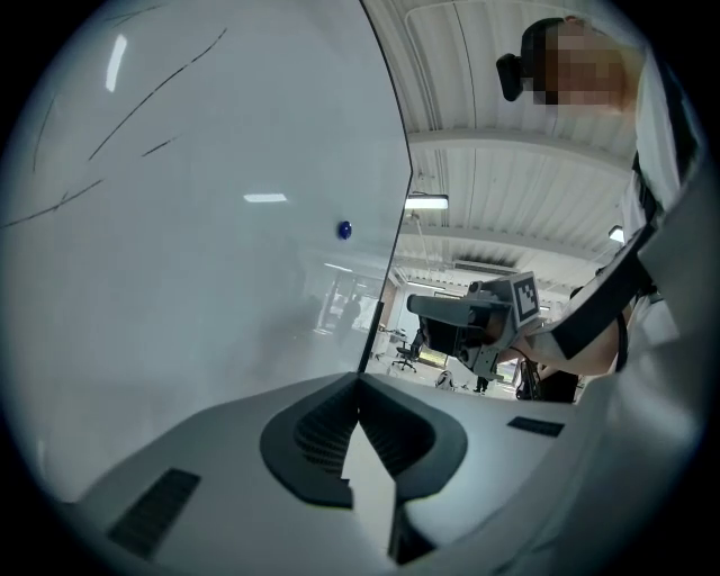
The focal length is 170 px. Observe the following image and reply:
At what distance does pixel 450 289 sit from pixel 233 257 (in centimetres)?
622.7

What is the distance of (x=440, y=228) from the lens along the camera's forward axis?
122.97 inches

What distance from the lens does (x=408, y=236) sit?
380.1 cm

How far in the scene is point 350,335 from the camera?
16.90 inches

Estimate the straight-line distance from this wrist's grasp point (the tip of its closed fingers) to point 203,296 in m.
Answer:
0.153

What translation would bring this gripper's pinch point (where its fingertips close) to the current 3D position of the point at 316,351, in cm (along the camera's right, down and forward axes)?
(-9.2, 7.0, 19.1)

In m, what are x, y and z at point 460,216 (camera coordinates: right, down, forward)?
(1.754, -1.236, 2.633)

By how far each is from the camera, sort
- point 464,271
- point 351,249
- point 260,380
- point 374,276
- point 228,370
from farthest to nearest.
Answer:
point 464,271, point 374,276, point 351,249, point 260,380, point 228,370

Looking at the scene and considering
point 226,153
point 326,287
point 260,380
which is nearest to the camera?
point 226,153

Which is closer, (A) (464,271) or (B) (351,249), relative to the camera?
(B) (351,249)

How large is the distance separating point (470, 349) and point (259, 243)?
28.8 cm

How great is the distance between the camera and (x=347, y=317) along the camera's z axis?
0.388 metres

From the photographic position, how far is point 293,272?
0.215 metres

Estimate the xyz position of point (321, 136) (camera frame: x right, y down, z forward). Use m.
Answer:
(-0.057, -0.214, 0.192)

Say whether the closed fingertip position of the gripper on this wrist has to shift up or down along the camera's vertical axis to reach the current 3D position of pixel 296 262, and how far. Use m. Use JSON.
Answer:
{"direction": "up", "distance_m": 0.085}

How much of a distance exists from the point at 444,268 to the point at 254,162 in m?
4.810

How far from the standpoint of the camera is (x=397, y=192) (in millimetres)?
548

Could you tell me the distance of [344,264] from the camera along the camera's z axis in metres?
0.332

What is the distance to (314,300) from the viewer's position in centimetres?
26.8

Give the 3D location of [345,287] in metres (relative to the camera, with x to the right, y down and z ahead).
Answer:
(-0.033, 0.003, 0.356)

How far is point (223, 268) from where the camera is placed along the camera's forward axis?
0.131 m

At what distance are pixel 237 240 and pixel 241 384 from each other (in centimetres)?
16.5

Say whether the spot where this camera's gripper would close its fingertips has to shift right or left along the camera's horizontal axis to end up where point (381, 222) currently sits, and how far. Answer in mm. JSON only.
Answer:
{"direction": "right", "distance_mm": 51}

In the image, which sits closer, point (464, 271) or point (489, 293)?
point (489, 293)

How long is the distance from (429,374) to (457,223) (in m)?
4.013

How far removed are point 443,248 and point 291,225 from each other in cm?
434.4

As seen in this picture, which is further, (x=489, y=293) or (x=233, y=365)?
(x=489, y=293)
